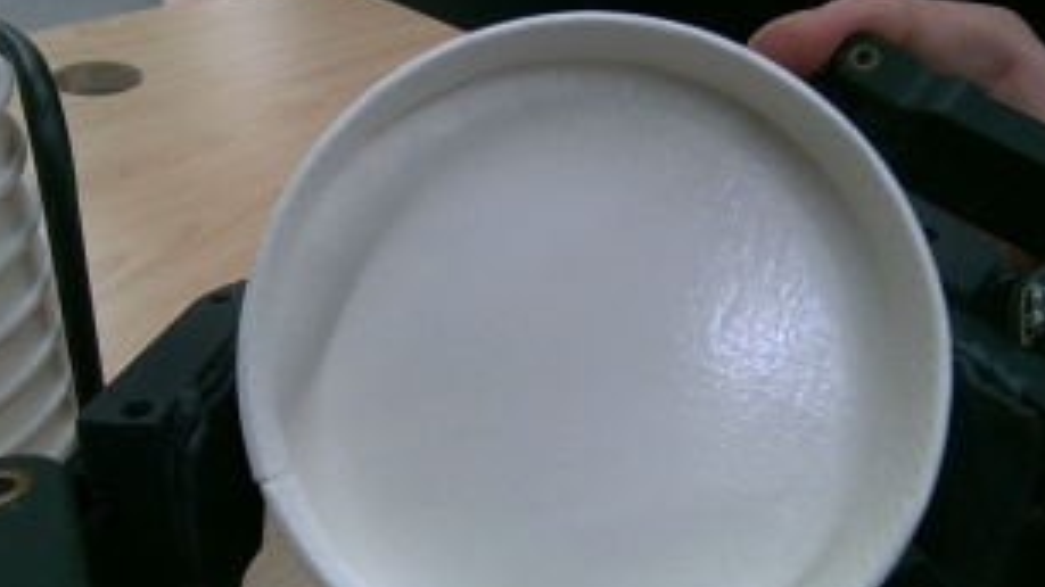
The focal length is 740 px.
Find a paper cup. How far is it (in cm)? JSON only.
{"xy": [595, 353], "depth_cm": 8.3}
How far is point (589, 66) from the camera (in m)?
0.085
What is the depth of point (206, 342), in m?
0.083
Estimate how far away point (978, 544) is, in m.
0.077
